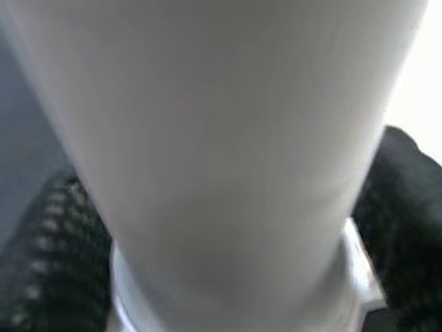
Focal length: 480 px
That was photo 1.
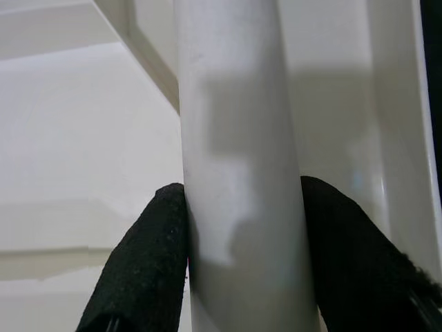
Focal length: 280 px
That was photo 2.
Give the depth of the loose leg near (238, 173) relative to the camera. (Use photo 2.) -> About 77mm.
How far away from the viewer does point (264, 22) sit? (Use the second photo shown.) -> Point (264, 22) sits about 86mm away.
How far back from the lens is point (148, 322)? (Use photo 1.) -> Depth: 76mm.
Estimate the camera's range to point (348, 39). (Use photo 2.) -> 139mm or so.
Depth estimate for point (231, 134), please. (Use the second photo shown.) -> Approximately 79mm.
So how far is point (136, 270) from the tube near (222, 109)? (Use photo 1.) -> 28mm or so.
